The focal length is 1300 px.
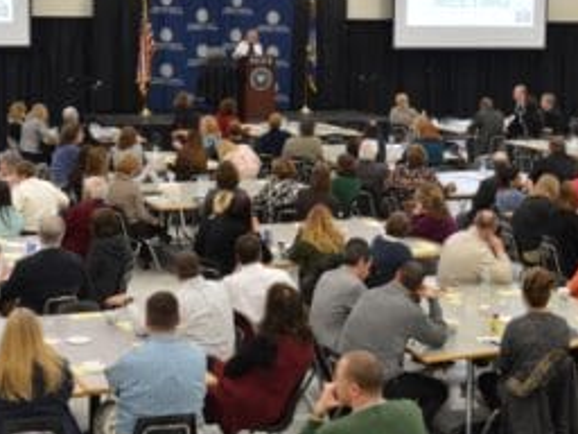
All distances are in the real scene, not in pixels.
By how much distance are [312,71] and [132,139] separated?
9413 mm

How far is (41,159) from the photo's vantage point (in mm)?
16877

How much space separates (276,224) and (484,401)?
392 centimetres

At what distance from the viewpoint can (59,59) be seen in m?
21.8

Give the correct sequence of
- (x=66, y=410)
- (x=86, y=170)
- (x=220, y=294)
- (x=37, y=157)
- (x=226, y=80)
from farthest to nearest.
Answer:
(x=226, y=80) > (x=37, y=157) > (x=86, y=170) > (x=220, y=294) > (x=66, y=410)

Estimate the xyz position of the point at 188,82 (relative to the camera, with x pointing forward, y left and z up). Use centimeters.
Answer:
(2224, 172, 230)

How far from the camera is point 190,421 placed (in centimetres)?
663

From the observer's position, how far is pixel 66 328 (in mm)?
8246

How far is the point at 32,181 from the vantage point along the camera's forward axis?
461 inches

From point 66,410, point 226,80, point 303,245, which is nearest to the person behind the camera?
point 66,410

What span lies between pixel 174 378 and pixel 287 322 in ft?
2.72

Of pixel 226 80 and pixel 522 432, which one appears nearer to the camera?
pixel 522 432

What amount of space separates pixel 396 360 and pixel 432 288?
1.54 meters

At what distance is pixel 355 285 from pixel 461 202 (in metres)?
7.48

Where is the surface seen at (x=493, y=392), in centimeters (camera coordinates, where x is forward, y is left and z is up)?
(827, -130, -112)

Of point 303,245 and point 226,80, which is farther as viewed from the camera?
point 226,80

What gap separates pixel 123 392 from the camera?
6.76 m

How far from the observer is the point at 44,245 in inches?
377

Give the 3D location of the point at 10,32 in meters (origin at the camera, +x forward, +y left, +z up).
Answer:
(20.97, 4.49, 2.96)

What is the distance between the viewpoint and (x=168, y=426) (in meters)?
6.49

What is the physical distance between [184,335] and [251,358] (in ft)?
2.85

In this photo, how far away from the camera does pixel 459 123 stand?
23.6 metres
